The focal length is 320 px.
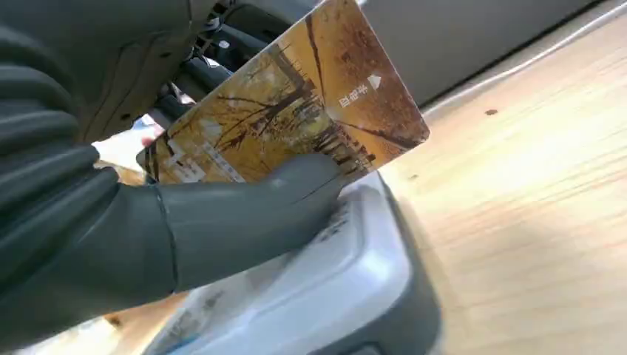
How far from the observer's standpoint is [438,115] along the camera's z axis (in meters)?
0.292
